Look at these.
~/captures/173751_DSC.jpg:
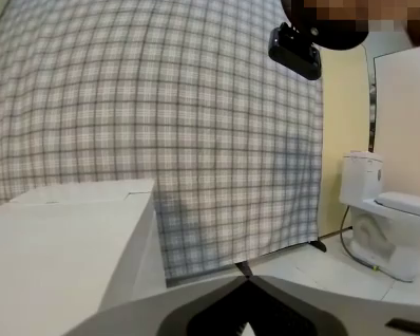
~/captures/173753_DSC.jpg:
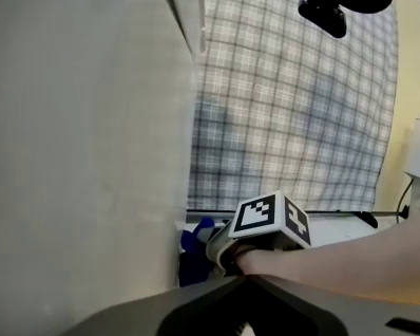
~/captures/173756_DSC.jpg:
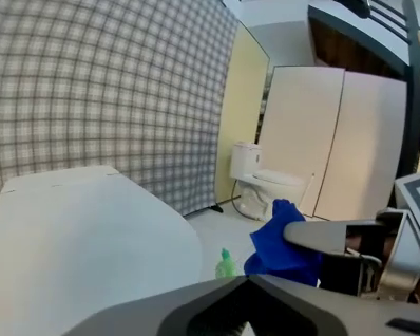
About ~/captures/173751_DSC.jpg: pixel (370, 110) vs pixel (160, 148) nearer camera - pixel (160, 148)
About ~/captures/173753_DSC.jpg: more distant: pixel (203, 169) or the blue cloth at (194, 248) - pixel (203, 169)
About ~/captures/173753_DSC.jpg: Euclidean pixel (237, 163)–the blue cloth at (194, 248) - 32.7 cm
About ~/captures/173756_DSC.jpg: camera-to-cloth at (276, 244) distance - 15.3 cm
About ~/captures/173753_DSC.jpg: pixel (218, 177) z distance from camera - 52.4 cm
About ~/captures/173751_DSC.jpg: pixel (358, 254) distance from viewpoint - 61.5 cm
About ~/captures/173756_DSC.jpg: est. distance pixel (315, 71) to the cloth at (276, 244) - 210.4 cm
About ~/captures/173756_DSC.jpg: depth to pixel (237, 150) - 134.2 cm
